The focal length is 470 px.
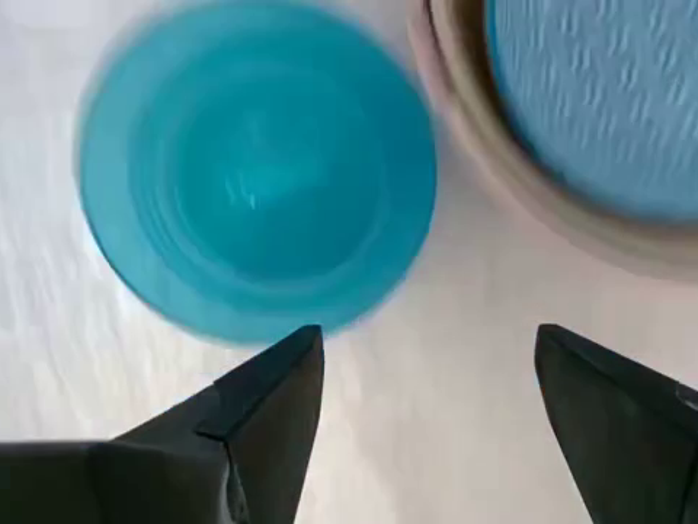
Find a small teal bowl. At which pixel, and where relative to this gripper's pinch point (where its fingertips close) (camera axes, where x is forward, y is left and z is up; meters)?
(253,168), offset (0.072, 0.054, 0.055)

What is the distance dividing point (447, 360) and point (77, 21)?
7.29 inches

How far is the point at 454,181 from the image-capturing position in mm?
182

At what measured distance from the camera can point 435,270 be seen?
18.6 centimetres

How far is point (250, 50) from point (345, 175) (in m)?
0.056

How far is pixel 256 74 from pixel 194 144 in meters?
0.035

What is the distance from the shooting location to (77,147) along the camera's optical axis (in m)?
0.178

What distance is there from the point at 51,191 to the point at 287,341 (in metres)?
0.132

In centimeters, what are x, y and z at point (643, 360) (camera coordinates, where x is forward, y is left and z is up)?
(19.1, -12.7, -4.2)

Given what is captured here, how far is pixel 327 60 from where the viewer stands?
0.176 meters

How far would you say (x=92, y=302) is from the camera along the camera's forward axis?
0.603 ft

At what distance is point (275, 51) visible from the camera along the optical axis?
0.175m

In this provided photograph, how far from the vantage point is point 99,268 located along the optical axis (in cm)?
18.3

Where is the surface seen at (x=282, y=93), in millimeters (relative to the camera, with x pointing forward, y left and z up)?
(177, 24, 62)

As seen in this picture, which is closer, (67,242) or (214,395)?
(214,395)

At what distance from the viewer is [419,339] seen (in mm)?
189
